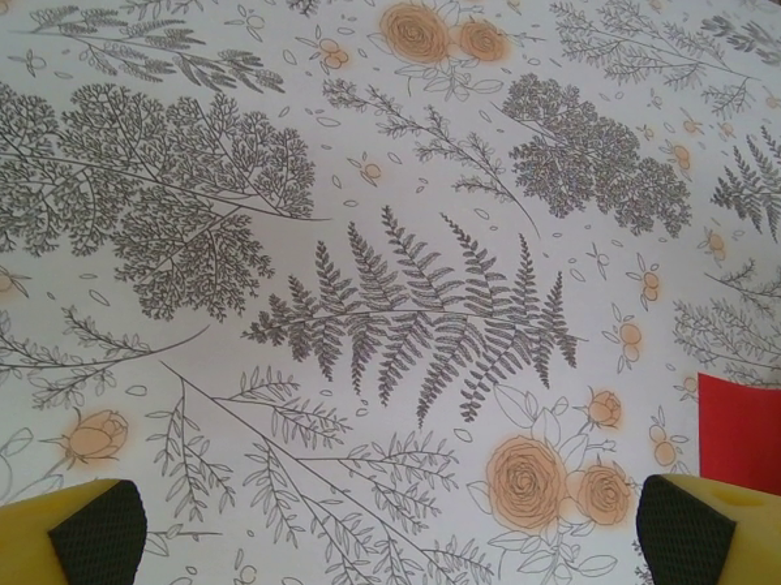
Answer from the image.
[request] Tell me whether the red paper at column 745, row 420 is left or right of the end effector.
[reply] Right.
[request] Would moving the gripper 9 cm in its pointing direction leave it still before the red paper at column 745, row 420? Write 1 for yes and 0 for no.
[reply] 1
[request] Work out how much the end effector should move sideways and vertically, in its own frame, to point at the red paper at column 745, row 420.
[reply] Right by 19.4 cm, down by 9.8 cm.
